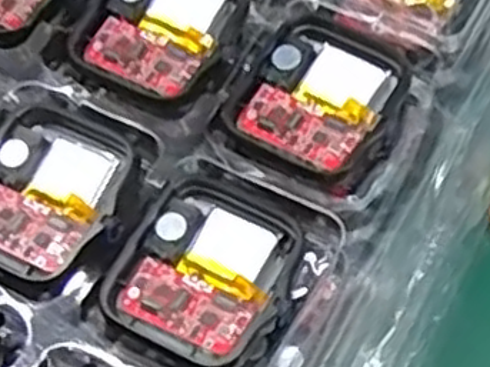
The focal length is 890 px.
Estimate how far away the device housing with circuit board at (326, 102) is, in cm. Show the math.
Edge pixels: (254, 72), (384, 135)
Physical size ~ 3.7 cm
Size in pixels = sqrt((384 - 254)**2 + (135 - 72)**2) = 144 px
Depth = focal length * physical size / size in pixels = 890 * 3.7 / 144 = 22.9 cm
